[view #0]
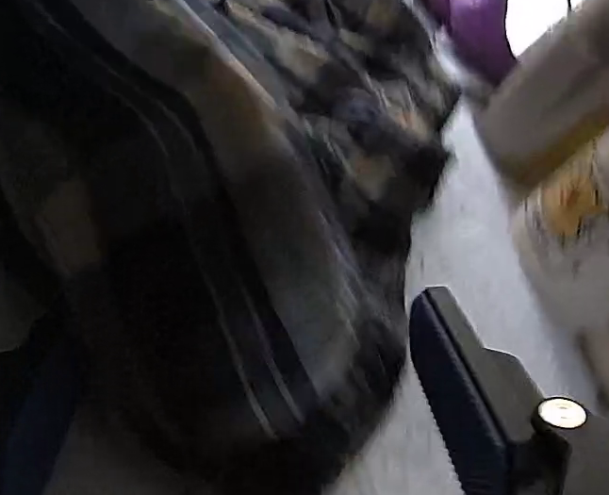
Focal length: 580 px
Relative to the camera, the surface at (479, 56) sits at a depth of 43.5 centimeters.
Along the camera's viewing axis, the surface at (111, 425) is 11.0 centimeters out.
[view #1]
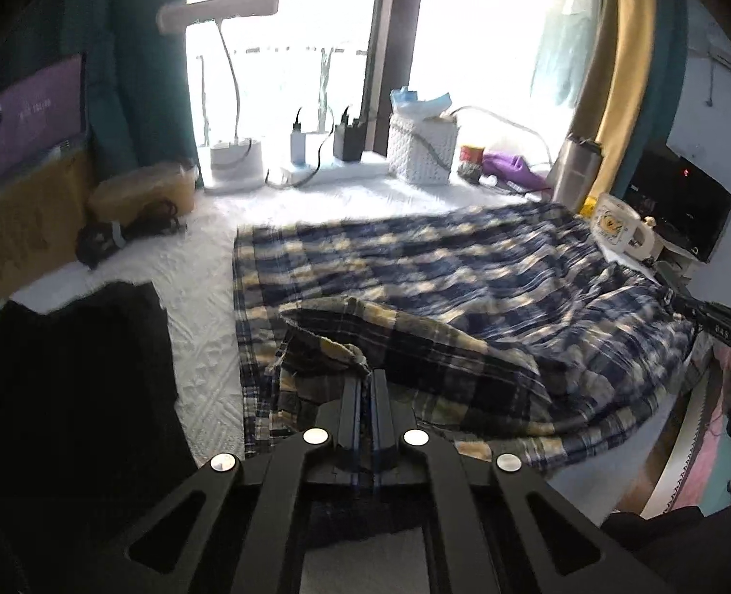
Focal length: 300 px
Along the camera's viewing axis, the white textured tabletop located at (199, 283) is 24.9 centimeters out.
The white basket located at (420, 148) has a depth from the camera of 43.5 centimeters.
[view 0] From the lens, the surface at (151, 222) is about 9.2 centimeters away.
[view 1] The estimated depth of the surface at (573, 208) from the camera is 44.5 centimeters.
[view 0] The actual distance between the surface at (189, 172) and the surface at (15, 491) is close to 5.5 centimeters.
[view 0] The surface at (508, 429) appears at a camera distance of 8.0 centimeters.
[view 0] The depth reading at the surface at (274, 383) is 10.1 centimeters.
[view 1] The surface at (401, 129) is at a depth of 43.5 centimeters.
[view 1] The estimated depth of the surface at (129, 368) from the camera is 16.1 centimeters.
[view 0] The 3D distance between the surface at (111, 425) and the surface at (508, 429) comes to 7.5 centimeters.
